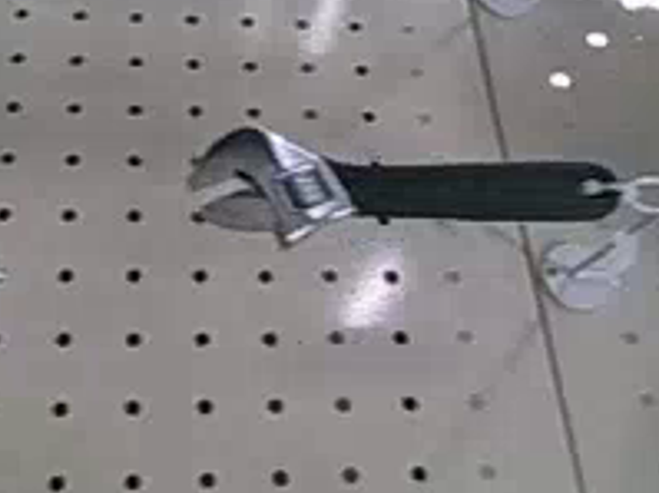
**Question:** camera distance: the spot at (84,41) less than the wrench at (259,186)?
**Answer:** no

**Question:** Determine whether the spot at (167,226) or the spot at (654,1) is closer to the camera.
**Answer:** the spot at (167,226)

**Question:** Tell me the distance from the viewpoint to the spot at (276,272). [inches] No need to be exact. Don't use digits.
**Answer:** thirteen inches

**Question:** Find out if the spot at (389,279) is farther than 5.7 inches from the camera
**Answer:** yes

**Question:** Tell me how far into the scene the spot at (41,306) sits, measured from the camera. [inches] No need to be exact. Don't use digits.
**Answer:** eleven inches

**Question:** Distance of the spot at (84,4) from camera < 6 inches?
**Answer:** no

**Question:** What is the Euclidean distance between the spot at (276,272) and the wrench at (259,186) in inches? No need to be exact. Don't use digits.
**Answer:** four inches

